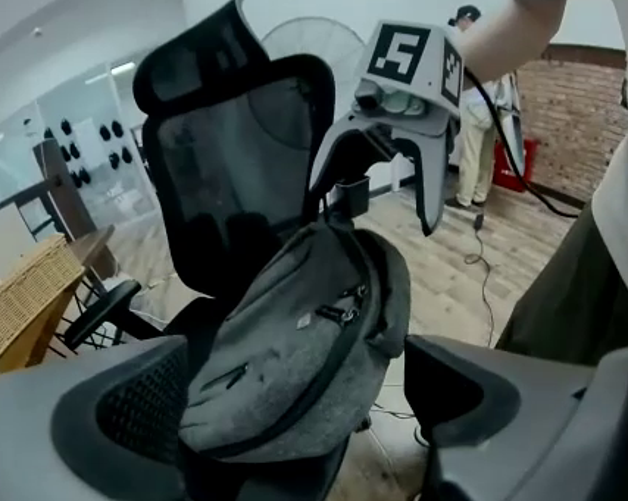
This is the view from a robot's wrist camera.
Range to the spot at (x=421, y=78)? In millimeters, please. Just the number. 143
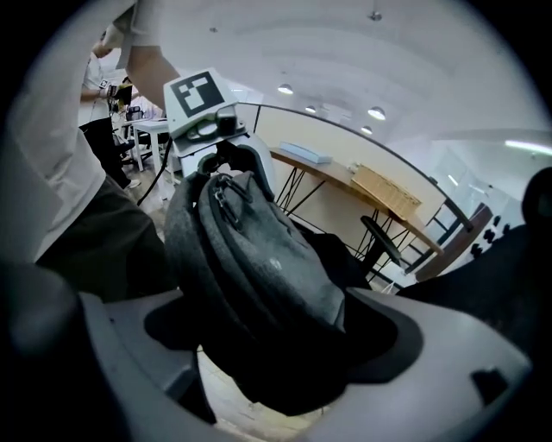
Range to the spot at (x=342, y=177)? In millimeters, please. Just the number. 555
